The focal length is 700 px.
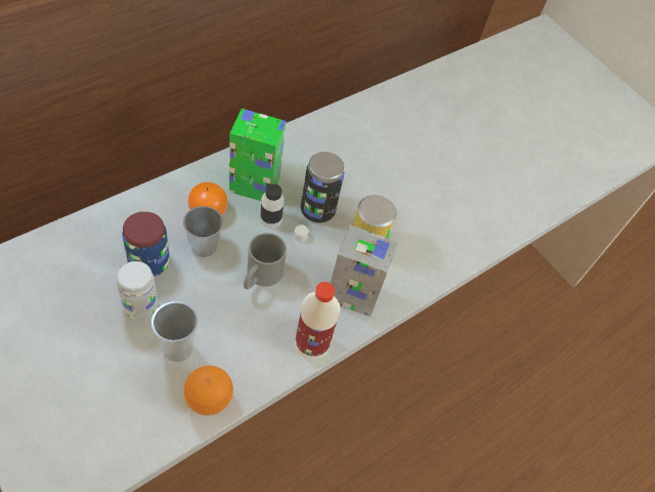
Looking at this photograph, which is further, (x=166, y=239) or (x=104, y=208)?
(x=104, y=208)

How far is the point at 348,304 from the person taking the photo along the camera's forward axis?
1.284 meters

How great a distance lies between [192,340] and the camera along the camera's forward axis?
115.5 centimetres

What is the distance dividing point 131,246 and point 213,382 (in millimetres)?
280

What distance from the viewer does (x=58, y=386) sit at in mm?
1151

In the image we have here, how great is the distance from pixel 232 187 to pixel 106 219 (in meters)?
0.246

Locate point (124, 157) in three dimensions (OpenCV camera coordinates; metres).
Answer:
(-0.456, -0.199, 1.586)

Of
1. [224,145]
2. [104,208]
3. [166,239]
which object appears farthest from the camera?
[224,145]

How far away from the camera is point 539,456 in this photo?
1926 millimetres

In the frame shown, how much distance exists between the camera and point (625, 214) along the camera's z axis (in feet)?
6.365

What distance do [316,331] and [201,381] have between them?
199mm

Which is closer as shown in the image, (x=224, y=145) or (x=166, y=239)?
(x=166, y=239)

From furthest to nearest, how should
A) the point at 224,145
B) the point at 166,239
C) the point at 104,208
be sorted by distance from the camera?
1. the point at 224,145
2. the point at 104,208
3. the point at 166,239

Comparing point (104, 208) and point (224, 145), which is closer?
point (104, 208)

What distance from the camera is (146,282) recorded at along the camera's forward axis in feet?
3.788

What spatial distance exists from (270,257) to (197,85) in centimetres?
47.0

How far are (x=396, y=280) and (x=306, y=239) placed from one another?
0.193 meters

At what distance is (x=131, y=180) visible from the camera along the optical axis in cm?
166.3

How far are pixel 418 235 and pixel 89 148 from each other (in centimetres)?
71.8

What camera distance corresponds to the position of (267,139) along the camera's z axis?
4.156 ft

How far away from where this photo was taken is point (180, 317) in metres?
1.179

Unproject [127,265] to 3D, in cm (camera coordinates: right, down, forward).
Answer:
(-33.1, 3.3, 116.7)

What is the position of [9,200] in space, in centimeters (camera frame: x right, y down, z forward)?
(-66.1, -9.5, 147.6)
